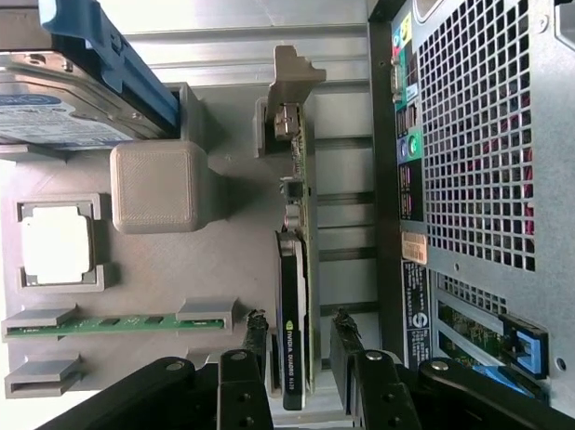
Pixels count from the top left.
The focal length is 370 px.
- I need the actual distance from the metal bracket at x=291, y=74 to the hard drive at x=50, y=120, not the on-screen one. Report lengths in centimetres.
- That's roughly 11.6 centimetres.
- Determine whether pixel x=73, y=293 or the hard drive at x=50, y=120 is closer to the camera.
- Going with the hard drive at x=50, y=120.
- Assess if the metal bracket at x=291, y=74 is at a larger distance from the camera than the grey tray at x=172, y=277.
- no
- Is the open computer case at x=471, y=130 out past 30 centimetres from the camera?
- no
- Relative to the camera, is pixel x=215, y=238 farther off than pixel x=429, y=114?
- yes
- What is the depth value of pixel x=289, y=104? Report lengths in centimetres.
- It's roughly 17.2 centimetres from the lens.
